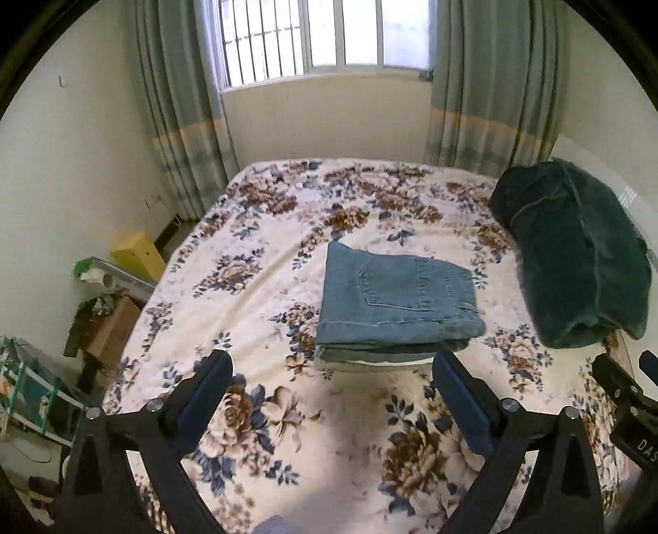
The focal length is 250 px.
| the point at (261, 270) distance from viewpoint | 72.8 centimetres |
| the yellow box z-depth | 112.4 centimetres |
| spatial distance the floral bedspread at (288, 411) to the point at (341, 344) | 20.8 centimetres |
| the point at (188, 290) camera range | 70.8 centimetres |
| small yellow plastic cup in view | false |
